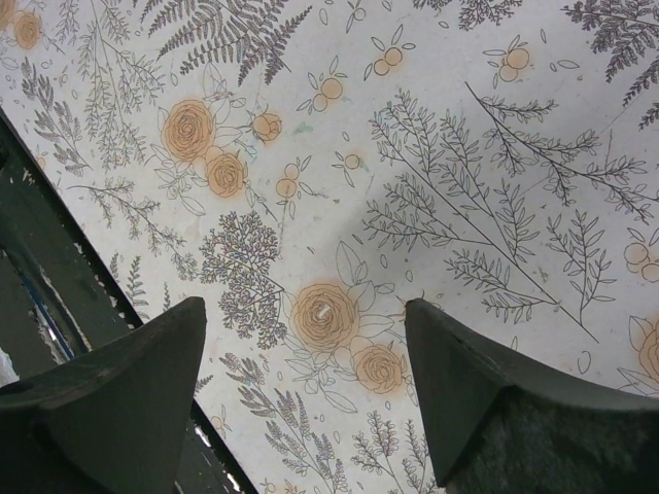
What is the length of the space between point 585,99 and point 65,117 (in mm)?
332

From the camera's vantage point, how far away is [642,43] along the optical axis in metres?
0.202

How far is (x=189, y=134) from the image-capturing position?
0.282 metres

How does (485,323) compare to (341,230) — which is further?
(341,230)

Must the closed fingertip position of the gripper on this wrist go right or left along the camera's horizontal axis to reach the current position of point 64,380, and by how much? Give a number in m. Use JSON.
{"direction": "left", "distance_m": 0.038}

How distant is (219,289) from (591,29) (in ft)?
0.775

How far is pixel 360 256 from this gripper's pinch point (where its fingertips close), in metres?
0.102

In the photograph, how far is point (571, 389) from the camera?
74mm

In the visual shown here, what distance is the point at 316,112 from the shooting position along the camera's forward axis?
0.253m

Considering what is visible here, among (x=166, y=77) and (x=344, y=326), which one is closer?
(x=344, y=326)

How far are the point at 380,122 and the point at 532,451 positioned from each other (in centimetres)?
20.0

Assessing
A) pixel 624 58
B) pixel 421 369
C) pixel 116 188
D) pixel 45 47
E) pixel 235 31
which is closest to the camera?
pixel 421 369

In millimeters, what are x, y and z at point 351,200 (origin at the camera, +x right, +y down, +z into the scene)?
(12, -26, 247)

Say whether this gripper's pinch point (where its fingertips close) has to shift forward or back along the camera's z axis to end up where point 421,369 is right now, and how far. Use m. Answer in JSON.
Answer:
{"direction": "back", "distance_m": 0.021}

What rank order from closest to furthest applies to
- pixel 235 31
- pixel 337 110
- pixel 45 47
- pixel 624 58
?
pixel 624 58
pixel 337 110
pixel 235 31
pixel 45 47

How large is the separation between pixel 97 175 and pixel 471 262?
25.7 cm

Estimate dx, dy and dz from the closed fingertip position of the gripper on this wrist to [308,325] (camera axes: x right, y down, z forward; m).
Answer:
(-0.004, 0.026, 0.109)

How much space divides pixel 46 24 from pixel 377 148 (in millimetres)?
276

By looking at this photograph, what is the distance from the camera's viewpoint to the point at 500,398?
7.6 cm

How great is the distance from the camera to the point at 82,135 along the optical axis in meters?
0.313

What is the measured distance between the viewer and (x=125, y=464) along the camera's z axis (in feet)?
0.269

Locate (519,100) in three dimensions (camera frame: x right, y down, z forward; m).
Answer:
(0.091, -0.070, 0.219)

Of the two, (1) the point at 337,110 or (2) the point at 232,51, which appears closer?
(1) the point at 337,110

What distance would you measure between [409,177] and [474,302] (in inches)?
2.83

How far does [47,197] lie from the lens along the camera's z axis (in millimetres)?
327

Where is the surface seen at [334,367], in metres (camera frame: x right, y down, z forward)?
(0.002, 0.069, 0.253)

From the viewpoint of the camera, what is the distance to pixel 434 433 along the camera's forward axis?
0.380 ft
